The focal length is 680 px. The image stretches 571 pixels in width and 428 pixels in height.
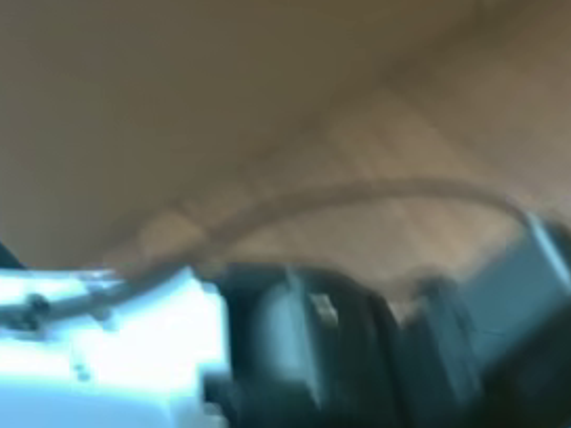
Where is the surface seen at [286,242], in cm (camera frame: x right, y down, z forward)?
(0.3, 3.1, 74.9)

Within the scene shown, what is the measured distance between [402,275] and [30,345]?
1.544 feet

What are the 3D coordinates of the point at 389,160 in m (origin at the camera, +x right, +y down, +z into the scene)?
(0.118, -0.060, 0.760)

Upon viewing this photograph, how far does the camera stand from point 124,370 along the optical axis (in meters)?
0.204

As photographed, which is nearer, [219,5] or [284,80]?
[219,5]

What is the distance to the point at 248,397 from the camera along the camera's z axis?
20.7 centimetres

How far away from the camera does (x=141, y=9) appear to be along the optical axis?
772 mm

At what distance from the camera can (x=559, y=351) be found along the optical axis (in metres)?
0.213

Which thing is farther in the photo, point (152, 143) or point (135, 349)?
point (152, 143)

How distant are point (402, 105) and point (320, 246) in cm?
21.9

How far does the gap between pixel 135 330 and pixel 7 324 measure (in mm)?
36

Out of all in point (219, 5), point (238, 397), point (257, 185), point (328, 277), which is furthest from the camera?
point (257, 185)

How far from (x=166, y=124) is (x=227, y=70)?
0.099 metres

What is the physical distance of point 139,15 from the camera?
30.54 inches

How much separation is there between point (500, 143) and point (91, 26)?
45.7cm

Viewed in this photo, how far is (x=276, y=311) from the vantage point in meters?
0.234

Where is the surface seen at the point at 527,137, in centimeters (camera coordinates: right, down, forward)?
(25.1, -7.9, 68.4)

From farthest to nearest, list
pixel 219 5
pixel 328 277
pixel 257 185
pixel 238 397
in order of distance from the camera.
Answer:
pixel 257 185 > pixel 219 5 > pixel 328 277 > pixel 238 397

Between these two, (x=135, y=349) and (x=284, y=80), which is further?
(x=284, y=80)

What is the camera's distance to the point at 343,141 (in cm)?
82.3

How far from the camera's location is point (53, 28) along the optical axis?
0.761 metres

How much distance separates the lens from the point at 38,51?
2.525ft

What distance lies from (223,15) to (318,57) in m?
0.128
